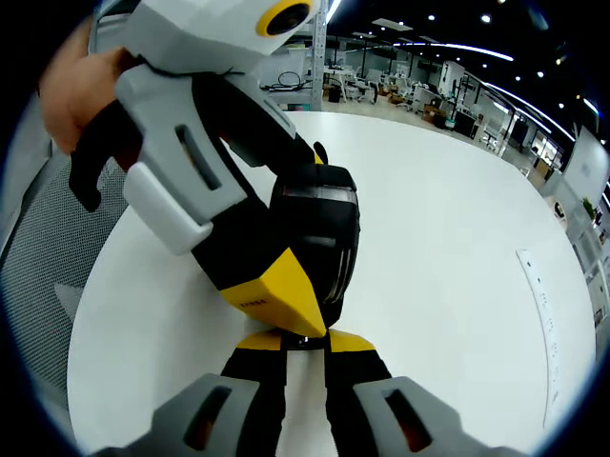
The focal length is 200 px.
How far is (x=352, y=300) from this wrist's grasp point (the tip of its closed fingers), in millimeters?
36

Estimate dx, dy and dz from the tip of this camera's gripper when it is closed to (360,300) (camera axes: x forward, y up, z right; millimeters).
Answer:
(18, 12, 35)

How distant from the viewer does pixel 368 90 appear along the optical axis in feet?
11.344

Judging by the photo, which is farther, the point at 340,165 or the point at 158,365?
the point at 340,165

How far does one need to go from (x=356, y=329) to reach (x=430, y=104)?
16.928ft

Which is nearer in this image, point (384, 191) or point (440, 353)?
point (440, 353)

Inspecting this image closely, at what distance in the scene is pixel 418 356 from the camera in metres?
0.112

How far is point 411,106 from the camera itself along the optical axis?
3.550 m

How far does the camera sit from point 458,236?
19.0 centimetres

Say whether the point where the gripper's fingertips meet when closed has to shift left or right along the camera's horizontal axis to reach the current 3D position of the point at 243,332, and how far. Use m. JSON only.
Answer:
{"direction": "left", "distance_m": 0.049}

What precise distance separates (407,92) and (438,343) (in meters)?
5.358

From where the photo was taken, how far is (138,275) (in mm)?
142

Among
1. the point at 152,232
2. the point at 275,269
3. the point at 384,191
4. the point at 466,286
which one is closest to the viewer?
the point at 275,269

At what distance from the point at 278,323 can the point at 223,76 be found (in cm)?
13.1

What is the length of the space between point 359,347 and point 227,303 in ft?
0.334

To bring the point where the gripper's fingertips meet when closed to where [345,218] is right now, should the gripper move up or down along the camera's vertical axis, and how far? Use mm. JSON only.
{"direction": "up", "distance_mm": 69}

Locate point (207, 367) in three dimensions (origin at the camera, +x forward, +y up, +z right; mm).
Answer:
(103, -90, -69)

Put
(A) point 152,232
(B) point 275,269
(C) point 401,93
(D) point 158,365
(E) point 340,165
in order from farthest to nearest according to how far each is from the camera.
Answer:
(C) point 401,93 → (E) point 340,165 → (A) point 152,232 → (D) point 158,365 → (B) point 275,269

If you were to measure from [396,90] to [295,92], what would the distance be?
468.1 cm

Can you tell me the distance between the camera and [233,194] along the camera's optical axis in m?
0.062

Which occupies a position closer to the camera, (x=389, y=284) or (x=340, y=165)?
(x=389, y=284)

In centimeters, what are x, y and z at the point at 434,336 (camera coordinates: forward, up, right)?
(12.1, -7.9, 9.8)

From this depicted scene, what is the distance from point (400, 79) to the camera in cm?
350.6

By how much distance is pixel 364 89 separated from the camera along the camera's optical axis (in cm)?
338.3

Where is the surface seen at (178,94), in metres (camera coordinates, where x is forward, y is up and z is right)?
(0.048, 0.051, -0.047)

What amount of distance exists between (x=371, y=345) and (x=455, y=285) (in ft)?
0.421

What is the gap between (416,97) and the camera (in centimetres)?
336.6
